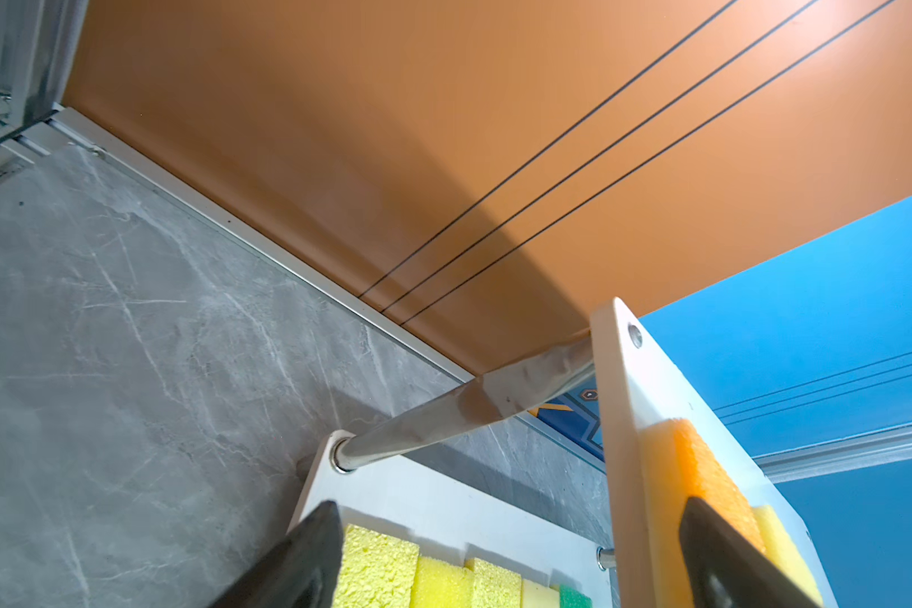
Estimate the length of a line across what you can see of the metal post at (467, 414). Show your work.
Actual size: about 2.9 cm
Edge pixels: (457, 388), (474, 429)
Apparent size = sqrt((474 - 457)^2 + (429 - 388)^2) = 44 px
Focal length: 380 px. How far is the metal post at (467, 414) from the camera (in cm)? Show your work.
Depth = focal length * actual size / apparent size = 380 * 2.9 / 44 = 25.0 cm
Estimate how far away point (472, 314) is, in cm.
55.2
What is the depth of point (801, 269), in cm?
47.5
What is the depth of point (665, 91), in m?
0.33
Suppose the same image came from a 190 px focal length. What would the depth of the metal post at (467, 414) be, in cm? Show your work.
Depth = focal length * actual size / apparent size = 190 * 2.9 / 44 = 12.5 cm
